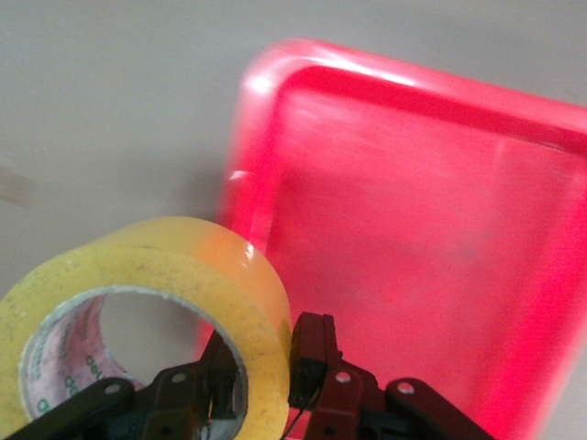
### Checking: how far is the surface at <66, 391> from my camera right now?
13.0 centimetres or so.

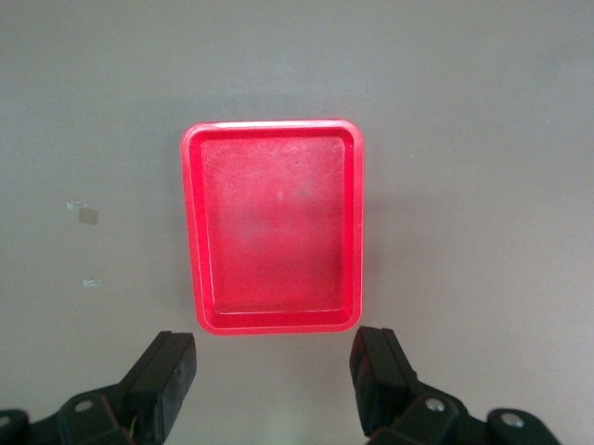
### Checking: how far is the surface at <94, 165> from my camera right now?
54.6 centimetres or so.

